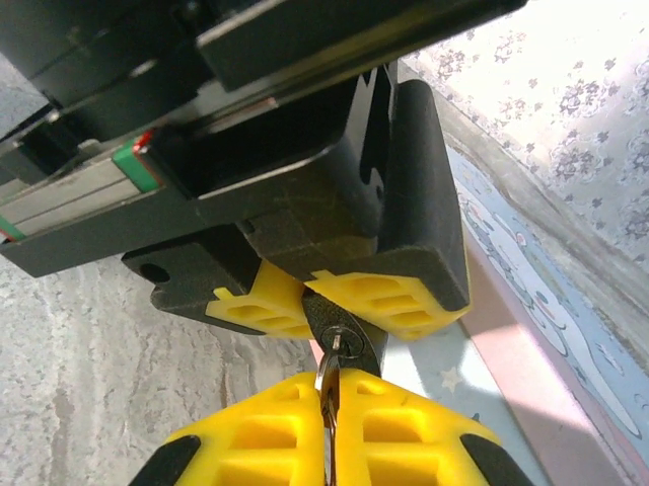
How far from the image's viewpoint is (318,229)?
0.179ft

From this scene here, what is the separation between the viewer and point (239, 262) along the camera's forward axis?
0.253 ft

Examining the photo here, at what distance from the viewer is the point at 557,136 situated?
0.541m

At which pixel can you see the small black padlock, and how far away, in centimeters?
[347, 329], 9.3 centimeters

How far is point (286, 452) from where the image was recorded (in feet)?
0.195

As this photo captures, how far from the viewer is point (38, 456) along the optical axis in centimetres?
12.5

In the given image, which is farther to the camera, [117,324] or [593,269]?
[593,269]

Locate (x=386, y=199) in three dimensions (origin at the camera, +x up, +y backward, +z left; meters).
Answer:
(0.007, -0.068, -0.010)

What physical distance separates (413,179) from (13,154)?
62 mm

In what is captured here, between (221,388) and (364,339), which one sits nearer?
(364,339)

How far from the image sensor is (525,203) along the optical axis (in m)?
0.455

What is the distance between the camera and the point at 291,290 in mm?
92

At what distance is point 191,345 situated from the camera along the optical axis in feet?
0.560

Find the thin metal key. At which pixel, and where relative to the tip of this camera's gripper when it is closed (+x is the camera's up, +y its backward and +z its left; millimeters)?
(328, 376), offset (7, 8, 1)

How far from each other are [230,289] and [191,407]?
10.1cm

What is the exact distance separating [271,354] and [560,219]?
42.6 cm

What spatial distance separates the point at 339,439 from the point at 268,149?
0.151 feet

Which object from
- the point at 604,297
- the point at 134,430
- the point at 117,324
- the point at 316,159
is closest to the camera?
the point at 316,159

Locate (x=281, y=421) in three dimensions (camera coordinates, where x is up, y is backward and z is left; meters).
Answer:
(-0.032, -0.071, 0.008)
